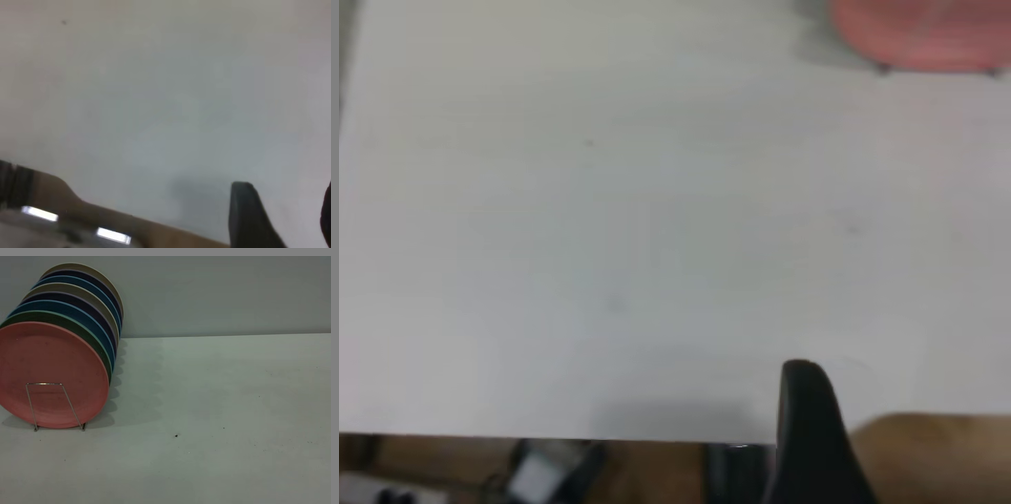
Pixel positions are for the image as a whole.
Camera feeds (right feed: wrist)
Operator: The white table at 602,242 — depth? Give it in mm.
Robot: about 478 mm
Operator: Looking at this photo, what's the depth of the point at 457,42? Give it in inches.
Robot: about 20.6 in
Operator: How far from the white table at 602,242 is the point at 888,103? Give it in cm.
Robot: about 23.5 cm
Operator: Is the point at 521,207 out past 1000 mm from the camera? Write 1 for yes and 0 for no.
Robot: 0
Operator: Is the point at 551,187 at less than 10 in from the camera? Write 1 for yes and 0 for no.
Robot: 0
